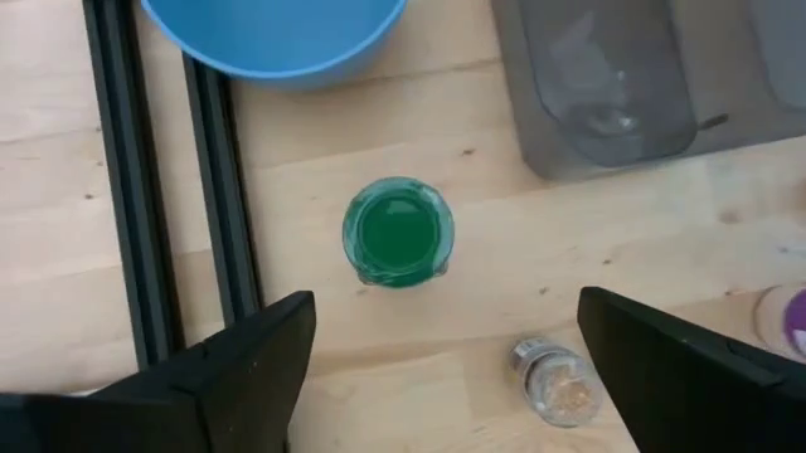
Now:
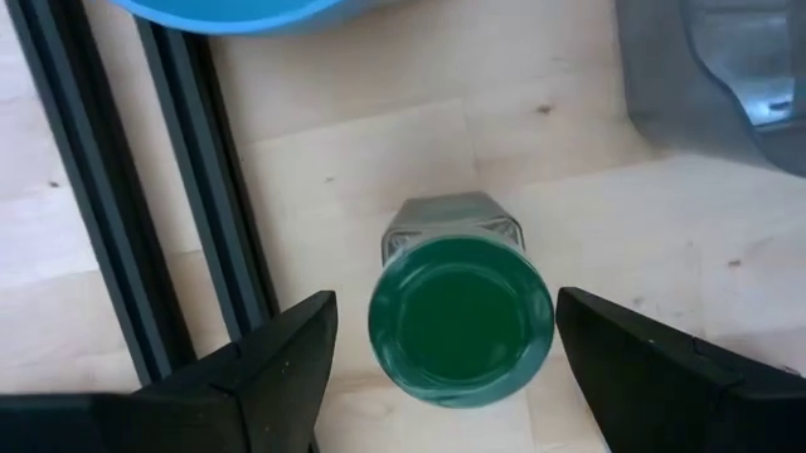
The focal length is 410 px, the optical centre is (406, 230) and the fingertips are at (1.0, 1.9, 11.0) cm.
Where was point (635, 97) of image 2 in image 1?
[526, 145]
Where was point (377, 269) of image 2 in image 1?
[351, 269]
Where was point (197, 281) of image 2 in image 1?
[202, 275]
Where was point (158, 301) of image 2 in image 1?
[166, 291]
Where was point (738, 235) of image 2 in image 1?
[606, 241]
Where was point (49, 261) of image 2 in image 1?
[71, 258]
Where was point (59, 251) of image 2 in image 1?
[82, 250]
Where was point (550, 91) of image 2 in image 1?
[471, 140]
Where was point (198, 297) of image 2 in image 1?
[200, 289]
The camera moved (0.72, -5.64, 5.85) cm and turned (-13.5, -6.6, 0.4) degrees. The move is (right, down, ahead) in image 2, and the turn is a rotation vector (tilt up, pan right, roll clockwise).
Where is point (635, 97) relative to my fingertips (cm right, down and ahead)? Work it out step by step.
Same point in image 1: (526, 145)
Lens distortion: small
Corrected for the turn = (526, 145) rotated by (13.5, 6.6, -0.4) degrees = (591, 29)
Disparity in y = 29 − 97 = -68 px
Pixels from centre = 29 − 230 = -201 px
Depth = (focal length × move down − pixels from centre × move ahead) / disparity = (410 × (-5.64) − (-201) × 5.85) / (-68) = (-2312.4 − (-1175.85)) / (-68) = -1136.55 / (-68) = 16.7 cm
Right of the camera ≈ 9.5 cm
Down from the camera ≈ -5.5 cm
From the fingertips = (right, down, depth) − fingertips = (9.5, -5.5, 16.7) − (1.0, 1.9, 11.0) = (8.5, -7.4, 5.7) cm
Between the fingers? no
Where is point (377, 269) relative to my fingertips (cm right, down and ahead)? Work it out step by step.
Same point in image 1: (351, 269)
Lens distortion: small
Corrected for the turn = (351, 269) rotated by (13.5, 6.6, -0.4) degrees = (399, 172)
Disparity in y = 172 − 269 = -97 px
Pixels from centre = 172 − 230 = -58 px
Depth = (focal length × move down − pixels from centre × move ahead) / disparity = (410 × (-5.64) − (-58) × 5.85) / (-97) = (-2312.4 − (-339.3)) / (-97) = -1973.1 / (-97) = 20.3 cm
Right of the camera = (x − centre x) × depth / focal length = (377 − 406) × 20.3 / 410 = -1.4 cm
Down from the camera = (y − centre y) × depth / focal length = (269 − 230) × 20.3 / 410 = 1.9 cm
From the fingertips = (right, down, depth) − fingertips = (-1.4, 1.9, 20.3) − (1.0, 1.9, 11.0) = (-2.4, 0.0, 9.3) cm
Between the fingers? no
